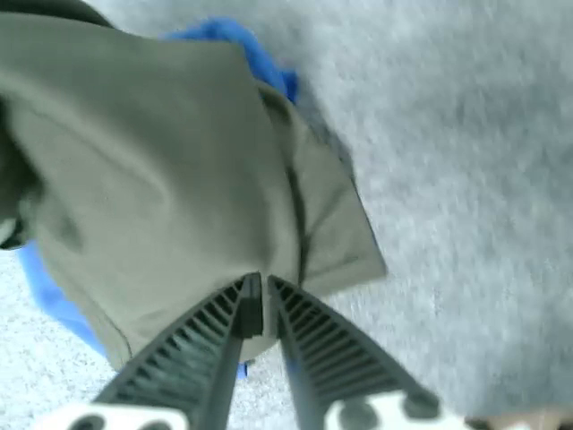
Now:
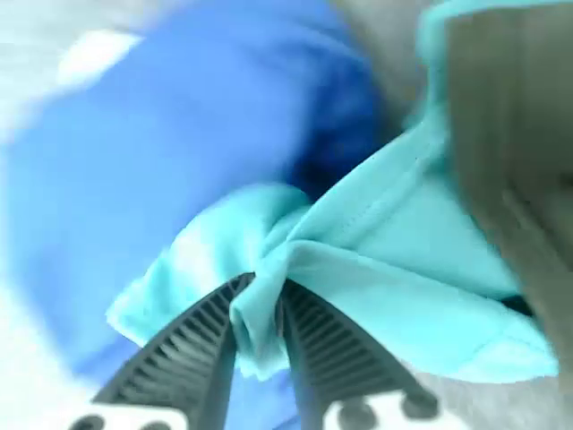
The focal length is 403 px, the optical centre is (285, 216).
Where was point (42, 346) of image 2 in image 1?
[22, 298]
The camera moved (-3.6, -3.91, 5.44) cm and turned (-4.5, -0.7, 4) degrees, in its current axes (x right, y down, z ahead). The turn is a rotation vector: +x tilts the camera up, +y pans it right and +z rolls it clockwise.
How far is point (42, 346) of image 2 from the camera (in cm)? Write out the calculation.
In image 1: (22, 298)
Lens distortion: small
Without the rotation = (22, 298) rotated by (4.5, 0.7, -4) degrees = (38, 282)
Disparity in y = 282 − 346 = -64 px
Pixels from centre = 282 − 216 = 66 px
Depth = (focal length × move down − pixels from centre × move ahead) ÷ disparity = (403 × (-3.91) − 66 × 5.44) ÷ (-64) = (-1575.73 − 359.04) ÷ (-64) = -1934.77 ÷ (-64) = 30.2 cm
